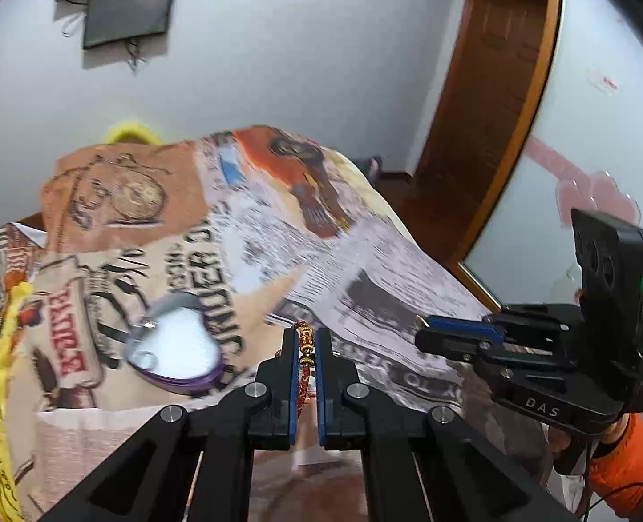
pixel (335,426)/pixel (144,247) farther from lens: pixel (144,247)
pixel (168,337) depth value (meters): 0.23
proximity winner pixel (216,357) vs pixel (262,109): pixel (216,357)
farthest of pixel (275,67) and pixel (129,68): pixel (275,67)
range pixel (335,426) to pixel (129,68) (meters): 1.42
